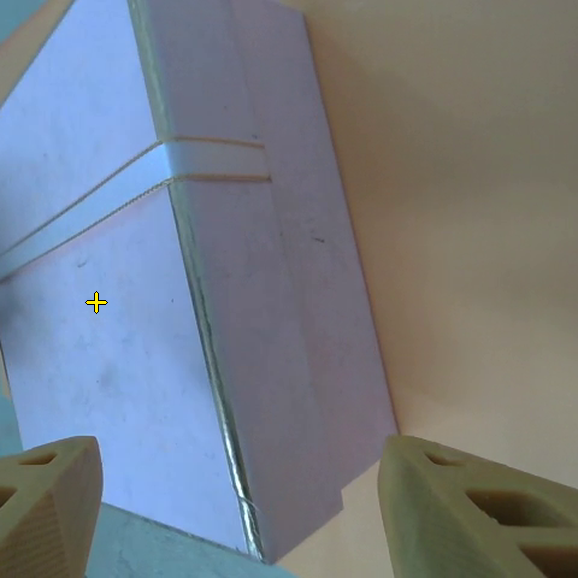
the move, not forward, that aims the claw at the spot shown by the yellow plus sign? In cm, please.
The alignment correction needed for the spot shown by the yellow plus sign in the gripper frame is 4.3 centimetres left and 0.4 centimetres up.

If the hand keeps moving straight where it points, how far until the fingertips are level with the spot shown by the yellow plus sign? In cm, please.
The gripper's remaining advance to be level with the spot shown by the yellow plus sign is 5.5 centimetres.

